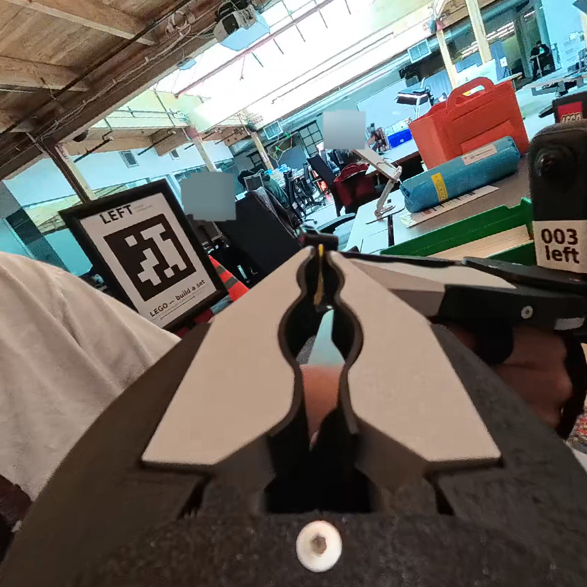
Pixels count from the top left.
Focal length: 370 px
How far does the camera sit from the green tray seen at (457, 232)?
The camera is 68 centimeters from the green tray seen at (457, 232).
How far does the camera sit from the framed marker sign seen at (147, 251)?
The camera is 83 centimeters from the framed marker sign seen at (147, 251).
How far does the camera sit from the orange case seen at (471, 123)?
The camera is 124 centimeters from the orange case seen at (471, 123).
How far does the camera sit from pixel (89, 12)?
The camera is 402 centimeters from pixel (89, 12).
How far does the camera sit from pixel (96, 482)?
The camera is 6 centimeters from pixel (96, 482).
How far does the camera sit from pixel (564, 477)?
The camera is 6 centimeters from pixel (564, 477).
